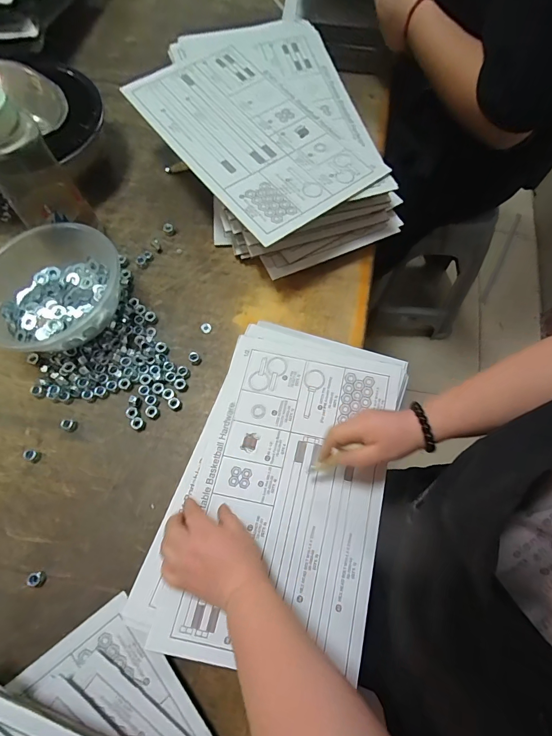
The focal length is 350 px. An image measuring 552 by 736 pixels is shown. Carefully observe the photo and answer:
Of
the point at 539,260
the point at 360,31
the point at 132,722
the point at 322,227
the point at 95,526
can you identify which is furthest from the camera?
the point at 539,260

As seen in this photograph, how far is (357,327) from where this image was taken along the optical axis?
552 millimetres

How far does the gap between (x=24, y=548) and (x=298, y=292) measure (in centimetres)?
50.5

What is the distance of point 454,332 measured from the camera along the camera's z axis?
1.393 metres

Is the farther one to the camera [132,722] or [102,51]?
[102,51]

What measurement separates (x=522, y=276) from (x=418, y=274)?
481 mm

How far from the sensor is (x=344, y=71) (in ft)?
2.640

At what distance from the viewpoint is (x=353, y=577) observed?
1.195 ft

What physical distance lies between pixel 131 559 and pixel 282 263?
0.456 m

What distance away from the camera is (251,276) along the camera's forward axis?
1.944 ft

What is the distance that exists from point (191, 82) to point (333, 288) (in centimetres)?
39.2

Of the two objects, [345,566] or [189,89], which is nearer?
[345,566]

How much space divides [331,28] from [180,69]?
1.055ft

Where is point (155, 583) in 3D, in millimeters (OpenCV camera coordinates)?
(-135, 245, 382)

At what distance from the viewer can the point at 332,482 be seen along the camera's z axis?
0.410m

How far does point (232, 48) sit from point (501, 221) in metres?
1.407

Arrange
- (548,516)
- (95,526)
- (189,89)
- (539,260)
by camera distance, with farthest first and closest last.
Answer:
(539,260) > (189,89) > (95,526) > (548,516)

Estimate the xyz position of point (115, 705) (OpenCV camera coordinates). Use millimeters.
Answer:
(-166, 351, 337)

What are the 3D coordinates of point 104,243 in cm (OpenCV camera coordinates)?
(-22.6, -15.9, 52.4)

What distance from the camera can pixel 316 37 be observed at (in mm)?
683

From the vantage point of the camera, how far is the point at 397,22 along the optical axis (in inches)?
26.90

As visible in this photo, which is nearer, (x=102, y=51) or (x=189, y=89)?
(x=189, y=89)

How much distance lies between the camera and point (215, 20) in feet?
3.013
